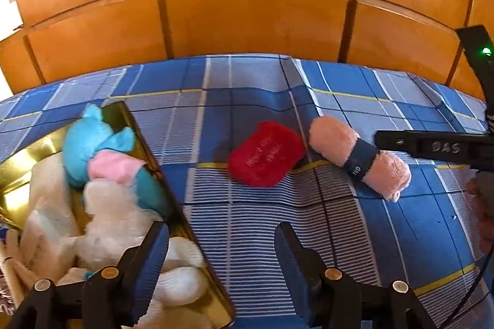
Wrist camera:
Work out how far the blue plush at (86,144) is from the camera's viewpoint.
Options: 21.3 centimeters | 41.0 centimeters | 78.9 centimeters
21.3 centimeters

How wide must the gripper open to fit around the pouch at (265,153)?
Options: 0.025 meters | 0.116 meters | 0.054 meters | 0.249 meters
0.054 meters

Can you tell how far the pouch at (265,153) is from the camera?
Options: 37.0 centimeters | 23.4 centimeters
23.4 centimeters

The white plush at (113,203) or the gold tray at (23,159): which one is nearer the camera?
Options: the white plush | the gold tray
the white plush

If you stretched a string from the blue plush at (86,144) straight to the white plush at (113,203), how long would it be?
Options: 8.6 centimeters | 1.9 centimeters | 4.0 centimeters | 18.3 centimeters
8.6 centimeters

